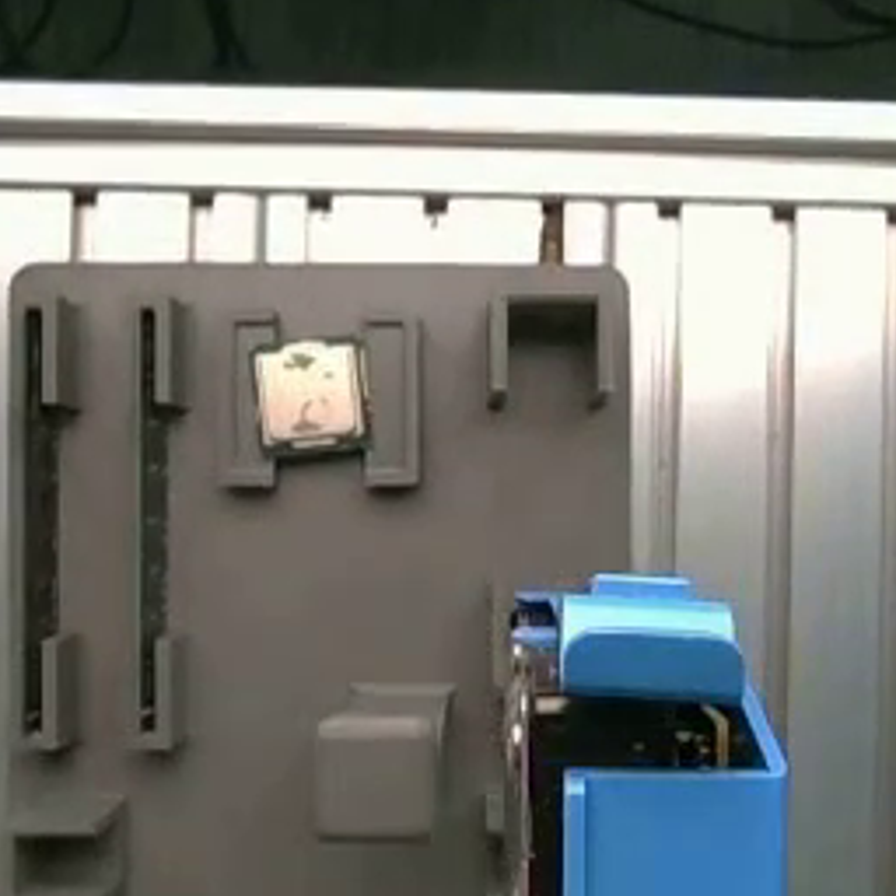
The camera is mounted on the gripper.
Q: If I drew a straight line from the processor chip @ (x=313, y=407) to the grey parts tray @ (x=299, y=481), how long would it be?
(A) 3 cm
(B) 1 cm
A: A
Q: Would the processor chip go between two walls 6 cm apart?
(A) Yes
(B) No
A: A
